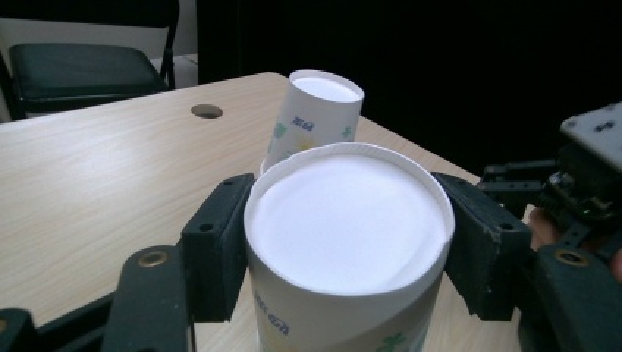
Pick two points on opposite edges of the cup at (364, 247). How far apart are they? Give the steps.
Real size: about 4.9 cm
Edges: (247, 247), (449, 247)
Apparent size = 449 - 247 = 202 px
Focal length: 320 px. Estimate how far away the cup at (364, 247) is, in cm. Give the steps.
Depth = focal length * real size / apparent size = 320 * 4.9 / 202 = 7.8 cm
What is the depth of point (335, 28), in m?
1.139
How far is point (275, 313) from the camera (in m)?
0.078
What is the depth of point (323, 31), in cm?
117.4
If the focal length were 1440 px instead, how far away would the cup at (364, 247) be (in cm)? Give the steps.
Depth = focal length * real size / apparent size = 1440 * 4.9 / 202 = 34.9 cm
